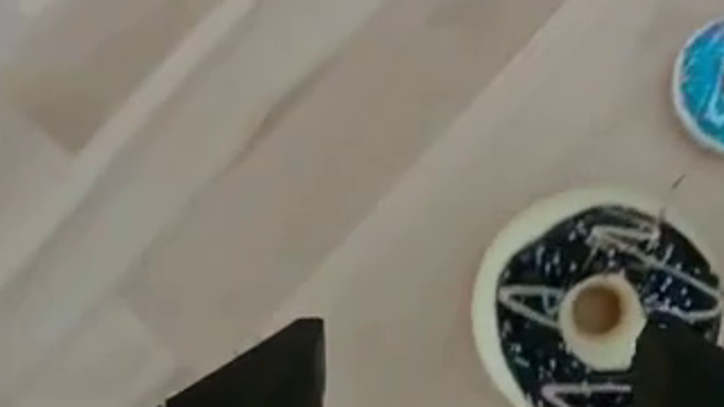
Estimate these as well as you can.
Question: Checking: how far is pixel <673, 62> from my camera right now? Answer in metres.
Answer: 0.262 meters

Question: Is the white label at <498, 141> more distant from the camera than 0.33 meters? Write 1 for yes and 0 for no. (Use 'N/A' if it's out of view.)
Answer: N/A

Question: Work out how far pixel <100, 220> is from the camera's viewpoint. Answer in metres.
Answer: 0.262 meters

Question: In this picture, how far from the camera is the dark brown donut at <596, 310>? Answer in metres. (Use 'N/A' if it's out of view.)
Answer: 0.239 meters

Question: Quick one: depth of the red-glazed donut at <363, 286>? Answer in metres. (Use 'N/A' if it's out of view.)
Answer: N/A

